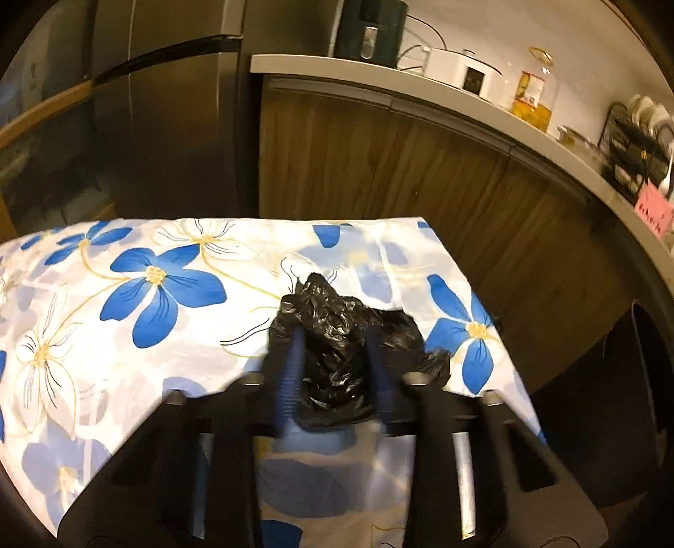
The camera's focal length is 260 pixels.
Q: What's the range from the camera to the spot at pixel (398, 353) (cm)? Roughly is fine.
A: It's about 9 centimetres away.
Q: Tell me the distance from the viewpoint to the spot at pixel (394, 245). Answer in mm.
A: The depth is 241 millimetres.
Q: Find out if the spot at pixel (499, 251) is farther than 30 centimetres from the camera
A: yes
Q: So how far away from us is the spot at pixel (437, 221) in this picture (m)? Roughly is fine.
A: That's 0.61 metres.
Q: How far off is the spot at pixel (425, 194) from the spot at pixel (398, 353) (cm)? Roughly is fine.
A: 56 centimetres
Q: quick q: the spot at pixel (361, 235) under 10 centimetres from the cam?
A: no
